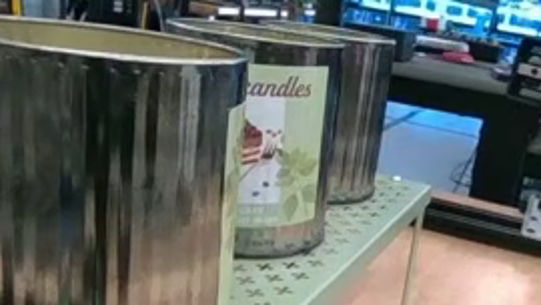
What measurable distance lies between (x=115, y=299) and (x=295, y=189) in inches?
4.86

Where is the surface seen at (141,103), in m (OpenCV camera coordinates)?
(-0.027, -0.010, 0.151)

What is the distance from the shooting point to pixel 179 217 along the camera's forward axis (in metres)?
0.163

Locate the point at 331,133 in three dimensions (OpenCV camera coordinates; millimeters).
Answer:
(28, -8, 287)

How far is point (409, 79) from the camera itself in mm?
1078

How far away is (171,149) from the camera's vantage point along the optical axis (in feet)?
0.517

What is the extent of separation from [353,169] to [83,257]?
0.711 ft

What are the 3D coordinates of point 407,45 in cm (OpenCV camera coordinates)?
(24.6, -19.0, 115.3)

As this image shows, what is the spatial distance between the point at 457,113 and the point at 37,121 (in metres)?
0.976

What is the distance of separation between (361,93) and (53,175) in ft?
0.715

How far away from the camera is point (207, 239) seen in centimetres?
17.3

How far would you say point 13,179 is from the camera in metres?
0.153

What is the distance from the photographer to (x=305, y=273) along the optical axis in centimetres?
26.2

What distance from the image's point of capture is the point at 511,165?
1.034 metres

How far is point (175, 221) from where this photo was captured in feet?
0.534

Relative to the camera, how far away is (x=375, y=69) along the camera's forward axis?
1.138ft

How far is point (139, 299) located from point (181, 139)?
4.0cm

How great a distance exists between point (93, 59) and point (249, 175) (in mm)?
123
